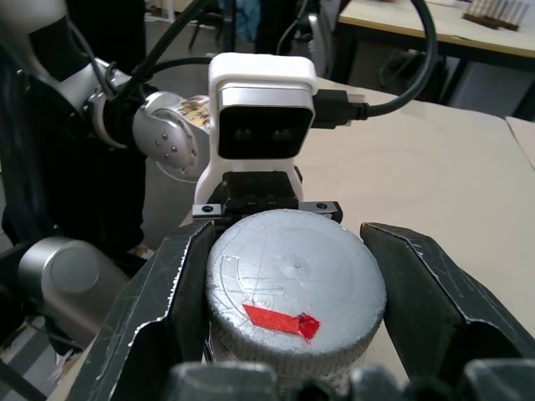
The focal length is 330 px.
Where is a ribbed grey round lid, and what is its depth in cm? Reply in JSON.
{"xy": [288, 262], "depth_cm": 8.4}
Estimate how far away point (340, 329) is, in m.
0.073
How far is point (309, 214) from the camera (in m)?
0.101
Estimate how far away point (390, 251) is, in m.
0.084
